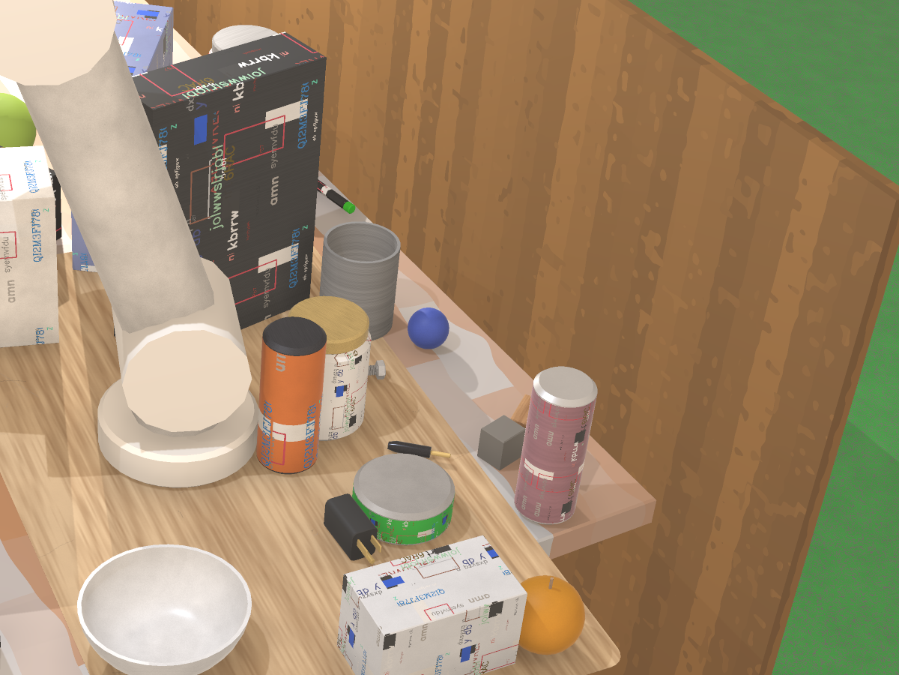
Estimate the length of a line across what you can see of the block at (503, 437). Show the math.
Real span ≈ 4.3 cm
Opposite edges: (487, 463), (514, 421)
Span in the image = sqrt((514 - 487)^2 + (463 - 421)^2) = 50 px
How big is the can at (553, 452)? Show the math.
Real span ≈ 13.9 cm
Opposite edges: (542, 524), (568, 368)
Span in the image = sqrt((568 - 542)^2 + (524 - 368)^2) = 158 px
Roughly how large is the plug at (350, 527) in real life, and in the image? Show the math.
Real span ≈ 5.7 cm
Opposite edges: (329, 499), (371, 554)
Span in the image = sqrt((371 - 329)^2 + (554 - 499)^2) = 69 px
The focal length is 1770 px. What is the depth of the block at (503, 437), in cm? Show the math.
Distance from the camera = focal length * real span / span in the image = 1770 * 4.3 / 50 = 152.2 cm
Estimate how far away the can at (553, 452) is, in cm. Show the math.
Distance from the camera = focal length * real span / span in the image = 1770 * 13.9 / 158 = 155.7 cm
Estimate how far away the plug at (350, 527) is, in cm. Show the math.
Distance from the camera = focal length * real span / span in the image = 1770 * 5.7 / 69 = 146.2 cm
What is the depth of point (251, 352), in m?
1.662
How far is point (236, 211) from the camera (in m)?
1.603
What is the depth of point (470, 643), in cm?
132.5
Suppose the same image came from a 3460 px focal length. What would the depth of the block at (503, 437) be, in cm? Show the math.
Distance from the camera = focal length * real span / span in the image = 3460 * 4.3 / 50 = 297.6 cm
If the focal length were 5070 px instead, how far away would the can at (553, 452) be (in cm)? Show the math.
Distance from the camera = focal length * real span / span in the image = 5070 * 13.9 / 158 = 446.0 cm
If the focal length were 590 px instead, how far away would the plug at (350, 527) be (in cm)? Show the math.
Distance from the camera = focal length * real span / span in the image = 590 * 5.7 / 69 = 48.7 cm
